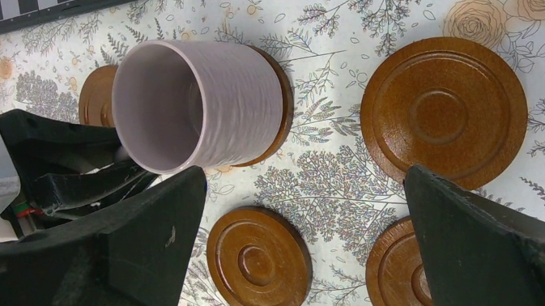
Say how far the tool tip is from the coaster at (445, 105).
Approximately 14.0 centimetres
